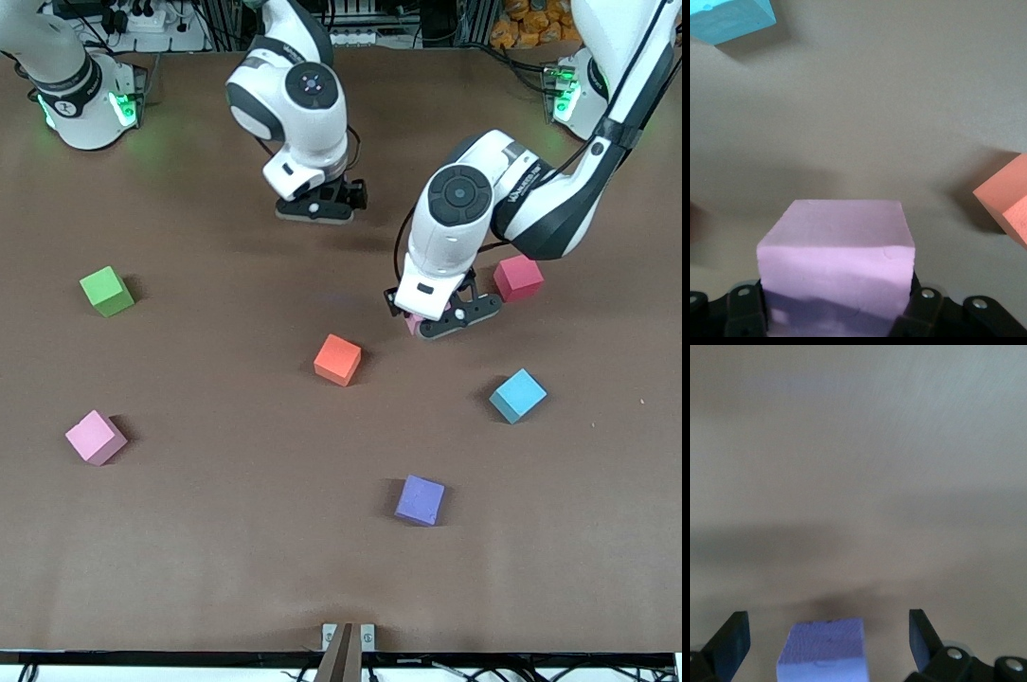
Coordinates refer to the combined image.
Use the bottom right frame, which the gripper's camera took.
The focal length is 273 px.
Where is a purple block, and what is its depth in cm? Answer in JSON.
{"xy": [824, 652], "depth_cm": 16.8}
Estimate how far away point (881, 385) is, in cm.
19.0
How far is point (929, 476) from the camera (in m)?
0.20
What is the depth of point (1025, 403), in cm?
19.3
